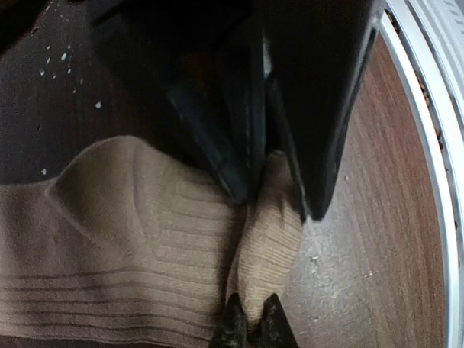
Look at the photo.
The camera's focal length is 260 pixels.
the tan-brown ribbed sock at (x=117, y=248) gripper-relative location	5.8 centimeters to the left, 1.8 centimeters up and 1.1 centimeters forward
